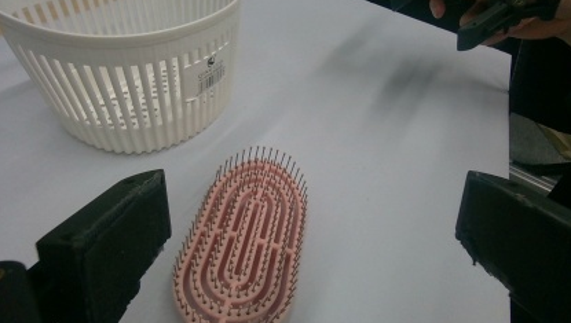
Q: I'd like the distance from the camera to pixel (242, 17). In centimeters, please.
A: 42.5 cm.
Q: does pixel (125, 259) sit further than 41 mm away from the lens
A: Yes.
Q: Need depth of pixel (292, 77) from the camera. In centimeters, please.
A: 34.5 cm.
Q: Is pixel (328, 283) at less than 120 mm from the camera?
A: No.
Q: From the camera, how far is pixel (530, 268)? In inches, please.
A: 2.6 in.
